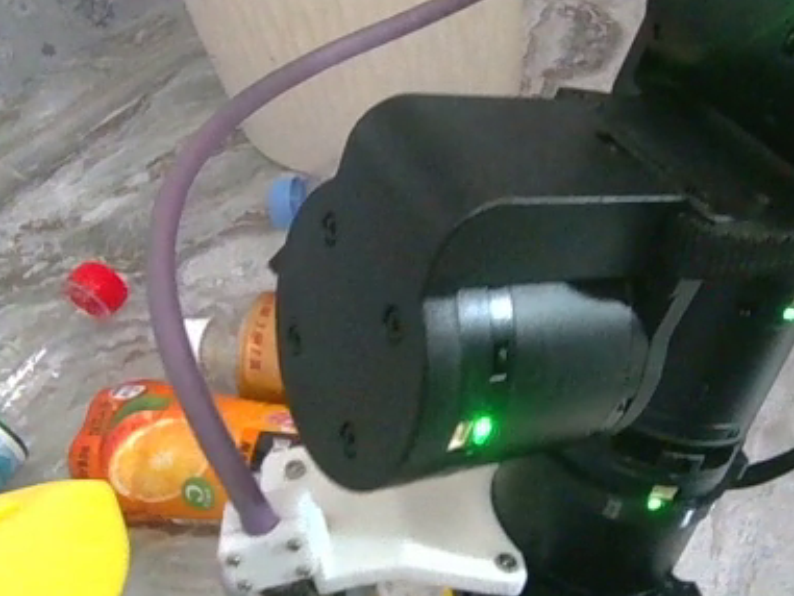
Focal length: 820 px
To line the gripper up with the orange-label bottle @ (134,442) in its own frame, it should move 6.8 in to the left and 6.7 in down.
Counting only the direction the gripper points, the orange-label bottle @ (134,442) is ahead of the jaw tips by 8.3 in.
